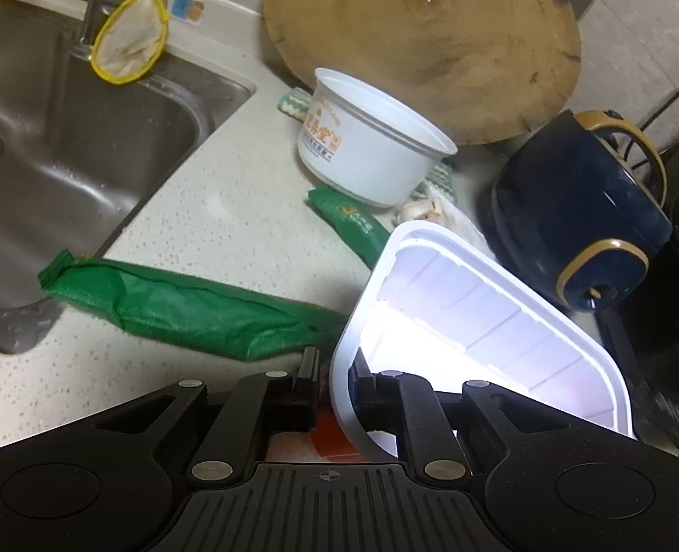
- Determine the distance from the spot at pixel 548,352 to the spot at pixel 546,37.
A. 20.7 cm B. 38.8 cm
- B
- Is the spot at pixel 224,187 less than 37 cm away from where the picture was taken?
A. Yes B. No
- A
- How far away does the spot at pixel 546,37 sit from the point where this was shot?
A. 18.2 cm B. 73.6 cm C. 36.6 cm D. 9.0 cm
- C
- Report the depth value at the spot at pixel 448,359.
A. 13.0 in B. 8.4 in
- B
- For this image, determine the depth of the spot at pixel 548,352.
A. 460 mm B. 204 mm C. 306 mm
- B
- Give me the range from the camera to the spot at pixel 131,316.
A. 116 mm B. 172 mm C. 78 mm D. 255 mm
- B
